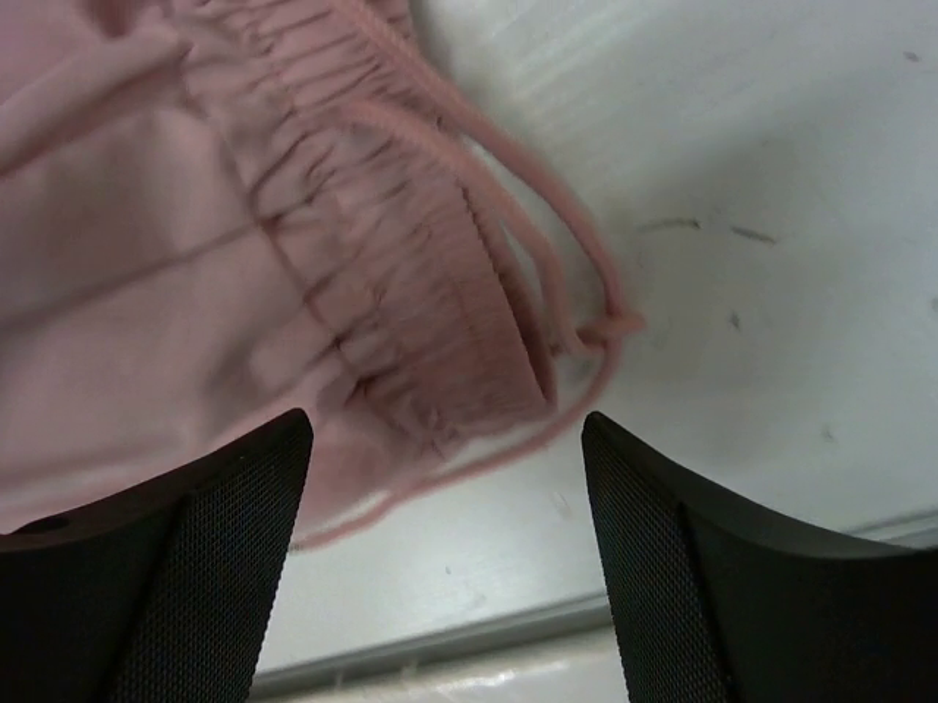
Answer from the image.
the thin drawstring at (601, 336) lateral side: right
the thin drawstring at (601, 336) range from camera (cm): 16.8
